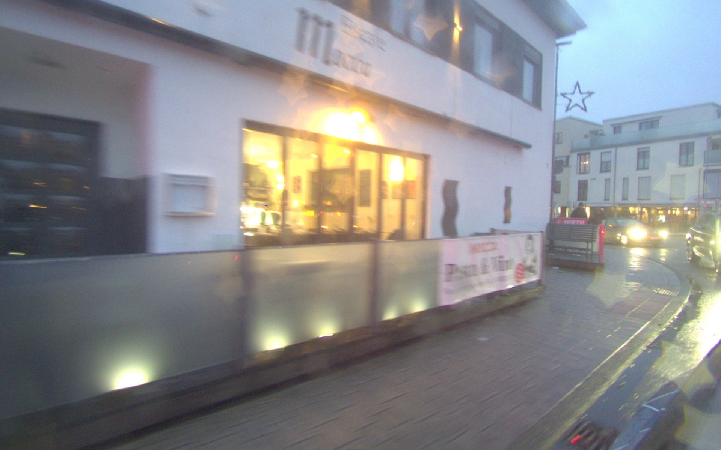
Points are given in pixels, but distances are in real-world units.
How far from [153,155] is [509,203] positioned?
9.25 metres

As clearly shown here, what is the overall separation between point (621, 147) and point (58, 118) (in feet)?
168

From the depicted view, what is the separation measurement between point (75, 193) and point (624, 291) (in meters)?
9.21

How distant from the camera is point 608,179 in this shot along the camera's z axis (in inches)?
1716

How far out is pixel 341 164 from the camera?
11.2m

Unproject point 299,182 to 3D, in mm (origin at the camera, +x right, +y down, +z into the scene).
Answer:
(-1899, -1242, 12632)

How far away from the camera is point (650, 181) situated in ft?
132

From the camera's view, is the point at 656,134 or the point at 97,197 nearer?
the point at 97,197

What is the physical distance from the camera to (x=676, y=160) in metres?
38.1

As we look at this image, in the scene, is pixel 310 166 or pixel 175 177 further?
pixel 310 166

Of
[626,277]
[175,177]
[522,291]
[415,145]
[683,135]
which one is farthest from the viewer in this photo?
[683,135]

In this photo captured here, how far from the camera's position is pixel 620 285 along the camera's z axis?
7.66m

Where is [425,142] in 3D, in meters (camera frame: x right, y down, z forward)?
(1.46, -1.58, 7.80)

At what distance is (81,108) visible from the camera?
474cm

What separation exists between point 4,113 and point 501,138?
390 inches

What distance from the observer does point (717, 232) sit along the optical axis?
34.1 ft

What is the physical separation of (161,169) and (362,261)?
8.82 ft

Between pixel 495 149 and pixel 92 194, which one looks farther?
pixel 495 149

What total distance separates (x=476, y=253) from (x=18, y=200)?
5758mm

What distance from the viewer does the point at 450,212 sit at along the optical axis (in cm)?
846

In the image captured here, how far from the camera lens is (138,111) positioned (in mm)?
4948

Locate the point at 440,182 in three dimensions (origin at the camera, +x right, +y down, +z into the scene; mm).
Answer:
(1875, -822, 8236)

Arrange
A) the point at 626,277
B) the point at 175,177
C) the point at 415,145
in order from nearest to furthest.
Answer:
1. the point at 175,177
2. the point at 415,145
3. the point at 626,277
